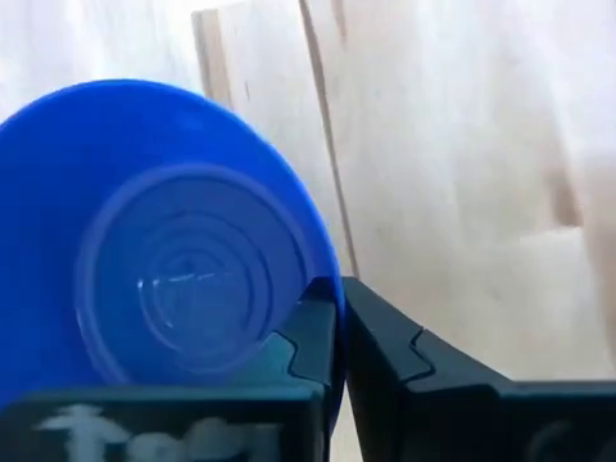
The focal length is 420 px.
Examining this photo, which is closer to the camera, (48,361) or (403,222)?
(48,361)

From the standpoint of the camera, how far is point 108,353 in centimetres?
14.3

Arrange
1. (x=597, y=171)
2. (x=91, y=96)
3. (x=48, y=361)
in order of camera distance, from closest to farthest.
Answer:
(x=91, y=96) < (x=48, y=361) < (x=597, y=171)

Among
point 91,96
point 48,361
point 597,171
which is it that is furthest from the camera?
point 597,171

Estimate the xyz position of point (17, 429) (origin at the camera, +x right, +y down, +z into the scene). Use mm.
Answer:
(-23, 16, 33)

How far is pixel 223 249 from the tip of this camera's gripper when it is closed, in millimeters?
52

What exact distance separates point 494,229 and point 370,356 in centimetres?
10.2

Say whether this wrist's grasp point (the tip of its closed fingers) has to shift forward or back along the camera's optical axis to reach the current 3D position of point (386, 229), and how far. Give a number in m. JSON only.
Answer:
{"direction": "forward", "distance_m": 0.048}

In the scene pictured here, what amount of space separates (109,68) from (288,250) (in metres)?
0.10

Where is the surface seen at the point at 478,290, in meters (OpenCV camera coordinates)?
(0.063, 0.022, 0.155)

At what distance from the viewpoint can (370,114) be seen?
0.525ft

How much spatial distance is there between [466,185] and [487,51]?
0.05 meters

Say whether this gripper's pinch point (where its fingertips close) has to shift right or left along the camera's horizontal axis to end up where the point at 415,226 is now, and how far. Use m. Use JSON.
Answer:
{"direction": "right", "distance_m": 0.031}

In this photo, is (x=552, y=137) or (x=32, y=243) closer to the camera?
(x=32, y=243)

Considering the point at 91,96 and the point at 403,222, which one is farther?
the point at 403,222

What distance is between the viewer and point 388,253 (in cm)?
15.7

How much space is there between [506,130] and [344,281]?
0.10 metres

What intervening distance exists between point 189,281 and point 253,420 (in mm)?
117

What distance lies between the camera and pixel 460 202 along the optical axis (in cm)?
15.7

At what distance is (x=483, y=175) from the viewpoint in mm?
158

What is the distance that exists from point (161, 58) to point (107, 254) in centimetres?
8.0

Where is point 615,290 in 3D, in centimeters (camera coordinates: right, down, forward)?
(11.3, 2.2, 15.4)

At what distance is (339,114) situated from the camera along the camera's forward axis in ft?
0.53

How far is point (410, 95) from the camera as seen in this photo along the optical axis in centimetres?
16.0

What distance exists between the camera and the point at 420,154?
15.9cm

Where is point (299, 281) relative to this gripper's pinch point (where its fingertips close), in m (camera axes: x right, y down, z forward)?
(-0.012, -0.002, 0.029)

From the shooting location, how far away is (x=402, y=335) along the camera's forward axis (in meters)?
0.07
